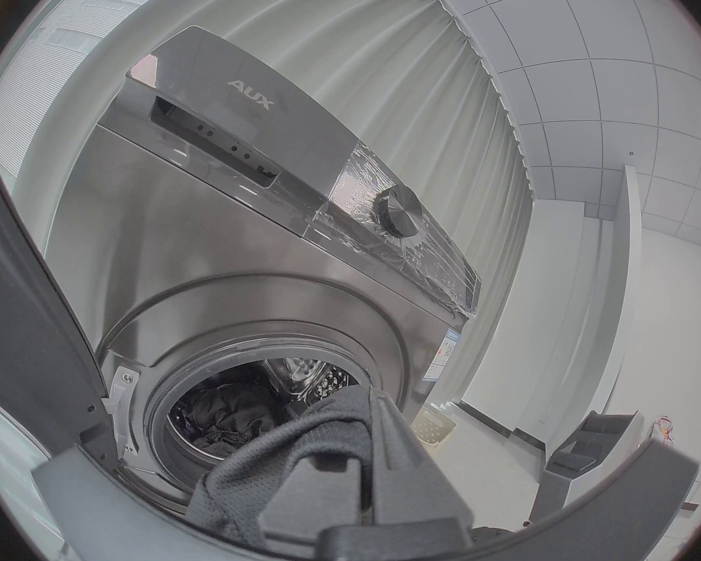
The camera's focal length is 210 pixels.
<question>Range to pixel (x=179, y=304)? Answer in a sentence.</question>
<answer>Pixel (x=179, y=304) lies at roughly 0.15 m from the camera.</answer>
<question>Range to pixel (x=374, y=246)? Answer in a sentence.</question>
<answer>Pixel (x=374, y=246) lies at roughly 0.22 m from the camera.</answer>
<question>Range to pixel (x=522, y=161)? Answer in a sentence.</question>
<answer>Pixel (x=522, y=161) lies at roughly 1.79 m from the camera.</answer>
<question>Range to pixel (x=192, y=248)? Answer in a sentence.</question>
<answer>Pixel (x=192, y=248) lies at roughly 0.14 m from the camera.</answer>
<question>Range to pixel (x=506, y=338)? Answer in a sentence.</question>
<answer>Pixel (x=506, y=338) lies at roughly 1.90 m from the camera.</answer>
